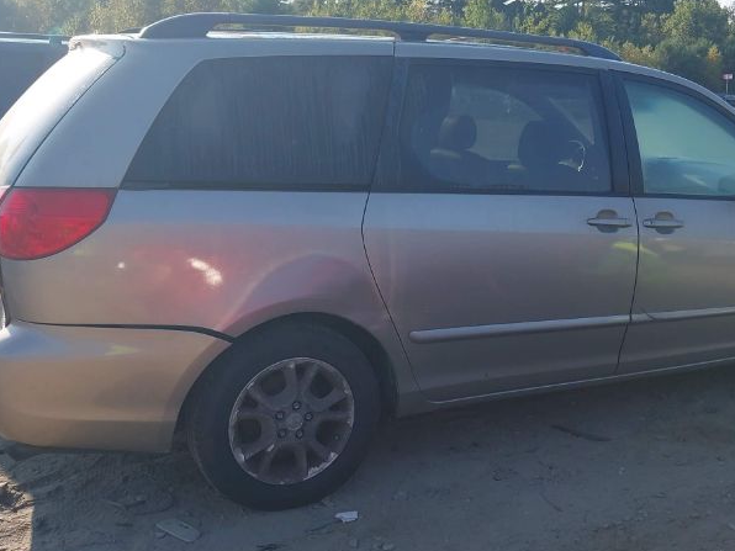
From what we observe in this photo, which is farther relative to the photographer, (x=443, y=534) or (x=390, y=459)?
(x=390, y=459)

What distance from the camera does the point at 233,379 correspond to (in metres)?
3.36

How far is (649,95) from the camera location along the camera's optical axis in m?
4.34

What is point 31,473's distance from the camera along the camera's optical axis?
3.95 m

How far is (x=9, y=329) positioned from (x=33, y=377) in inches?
8.0

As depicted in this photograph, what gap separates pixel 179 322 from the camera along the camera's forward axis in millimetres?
3256

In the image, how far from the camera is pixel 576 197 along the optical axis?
4005mm

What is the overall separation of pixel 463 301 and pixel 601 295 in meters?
0.74

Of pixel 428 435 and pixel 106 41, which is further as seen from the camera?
pixel 428 435

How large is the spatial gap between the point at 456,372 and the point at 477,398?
0.21m

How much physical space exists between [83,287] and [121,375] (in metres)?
0.34

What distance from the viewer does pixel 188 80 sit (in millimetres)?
3390

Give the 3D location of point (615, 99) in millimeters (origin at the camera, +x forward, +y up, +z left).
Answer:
(4204, 843, -1189)

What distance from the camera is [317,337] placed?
11.5 feet

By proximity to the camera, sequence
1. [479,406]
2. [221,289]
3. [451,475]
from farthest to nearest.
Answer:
[479,406]
[451,475]
[221,289]

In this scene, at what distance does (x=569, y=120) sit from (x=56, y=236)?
2.32 meters

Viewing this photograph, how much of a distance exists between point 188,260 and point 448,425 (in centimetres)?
180

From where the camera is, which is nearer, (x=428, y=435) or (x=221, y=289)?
(x=221, y=289)

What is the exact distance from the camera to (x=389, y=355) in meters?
3.68

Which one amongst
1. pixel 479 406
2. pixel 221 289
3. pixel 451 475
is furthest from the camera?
pixel 479 406

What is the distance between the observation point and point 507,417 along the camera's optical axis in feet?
15.0

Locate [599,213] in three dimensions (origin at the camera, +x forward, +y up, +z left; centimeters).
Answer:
(401, 28, -106)

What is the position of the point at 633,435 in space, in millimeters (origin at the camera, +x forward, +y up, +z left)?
(4347, -782, -1297)
